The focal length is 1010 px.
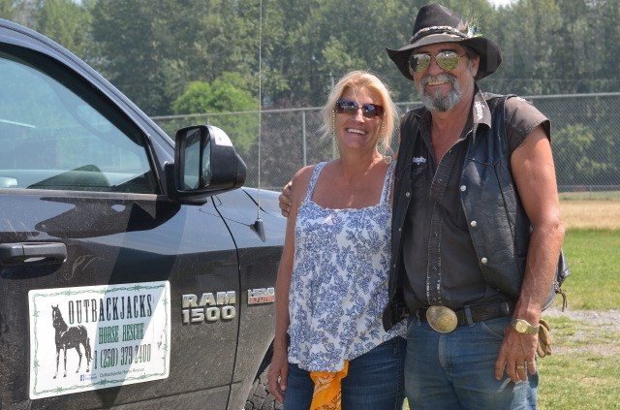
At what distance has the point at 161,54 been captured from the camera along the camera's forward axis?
1414 inches

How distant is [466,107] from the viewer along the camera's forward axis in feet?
10.2

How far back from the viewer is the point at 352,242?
326 cm

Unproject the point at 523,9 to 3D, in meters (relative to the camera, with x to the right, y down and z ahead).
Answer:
(9.01, -8.25, 42.69)

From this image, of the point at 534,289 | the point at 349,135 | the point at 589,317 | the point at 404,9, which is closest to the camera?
the point at 534,289

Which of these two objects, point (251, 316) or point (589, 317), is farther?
point (589, 317)

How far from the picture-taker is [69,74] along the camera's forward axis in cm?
323

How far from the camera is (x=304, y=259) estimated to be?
335 cm

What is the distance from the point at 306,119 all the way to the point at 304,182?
15667 millimetres

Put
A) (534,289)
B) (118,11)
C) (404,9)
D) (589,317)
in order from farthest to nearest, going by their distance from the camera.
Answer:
(404,9)
(118,11)
(589,317)
(534,289)

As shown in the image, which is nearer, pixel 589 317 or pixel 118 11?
pixel 589 317

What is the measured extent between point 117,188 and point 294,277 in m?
0.66

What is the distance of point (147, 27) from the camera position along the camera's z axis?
113 ft

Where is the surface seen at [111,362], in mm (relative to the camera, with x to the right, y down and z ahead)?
(-597, 476, 3053)

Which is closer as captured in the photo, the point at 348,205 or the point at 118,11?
the point at 348,205

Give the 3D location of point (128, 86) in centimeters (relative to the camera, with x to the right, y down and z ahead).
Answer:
(-567, -369, 3161)

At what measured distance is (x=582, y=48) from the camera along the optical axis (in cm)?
4088

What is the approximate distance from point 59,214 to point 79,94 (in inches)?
19.6

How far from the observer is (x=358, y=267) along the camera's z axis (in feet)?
10.7

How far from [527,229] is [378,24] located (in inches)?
1463

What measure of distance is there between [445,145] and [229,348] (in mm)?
1066

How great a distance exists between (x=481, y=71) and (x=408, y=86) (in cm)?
3100

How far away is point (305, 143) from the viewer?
61.7 feet
